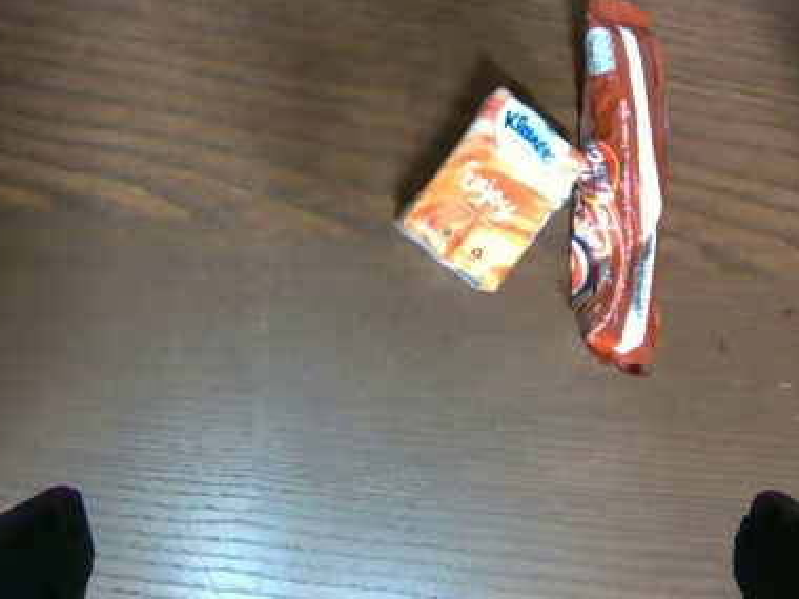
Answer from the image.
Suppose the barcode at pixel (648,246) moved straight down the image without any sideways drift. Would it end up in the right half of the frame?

yes

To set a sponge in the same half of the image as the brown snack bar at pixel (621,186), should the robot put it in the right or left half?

right

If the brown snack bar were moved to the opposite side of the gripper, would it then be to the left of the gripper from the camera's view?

yes

